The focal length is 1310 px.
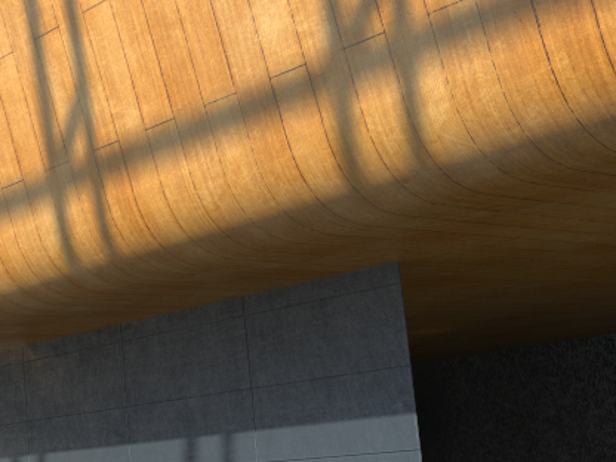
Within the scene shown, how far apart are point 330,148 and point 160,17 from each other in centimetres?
148

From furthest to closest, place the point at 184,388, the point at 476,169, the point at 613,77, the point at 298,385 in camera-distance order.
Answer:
the point at 184,388
the point at 298,385
the point at 476,169
the point at 613,77

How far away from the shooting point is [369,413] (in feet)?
30.6

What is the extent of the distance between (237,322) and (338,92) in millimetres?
3677

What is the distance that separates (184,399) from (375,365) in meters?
2.15

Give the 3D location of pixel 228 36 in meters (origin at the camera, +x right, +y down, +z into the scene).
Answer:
(-0.46, -1.12, 7.51)

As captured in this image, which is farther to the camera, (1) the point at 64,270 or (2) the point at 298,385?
(2) the point at 298,385

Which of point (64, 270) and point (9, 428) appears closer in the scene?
point (64, 270)

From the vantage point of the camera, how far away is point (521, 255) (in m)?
9.51

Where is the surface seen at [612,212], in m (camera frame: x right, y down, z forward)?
(1.80, -0.11, 8.06)

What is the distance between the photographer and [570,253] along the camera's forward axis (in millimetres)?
9671

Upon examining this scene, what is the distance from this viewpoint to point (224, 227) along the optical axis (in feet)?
26.2

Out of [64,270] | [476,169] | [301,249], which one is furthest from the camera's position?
[64,270]

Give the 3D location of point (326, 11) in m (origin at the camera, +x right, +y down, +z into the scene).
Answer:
(0.09, -1.17, 6.99)

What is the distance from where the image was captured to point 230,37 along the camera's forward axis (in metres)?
7.50

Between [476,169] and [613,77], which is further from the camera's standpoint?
[476,169]

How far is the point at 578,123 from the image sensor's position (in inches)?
247

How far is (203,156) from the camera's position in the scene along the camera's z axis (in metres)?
7.83

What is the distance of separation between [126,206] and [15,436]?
195 inches

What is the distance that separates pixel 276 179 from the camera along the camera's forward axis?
7512 millimetres

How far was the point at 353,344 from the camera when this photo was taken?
372 inches

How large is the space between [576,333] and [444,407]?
16.7 feet

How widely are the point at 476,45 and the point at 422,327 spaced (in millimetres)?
8400
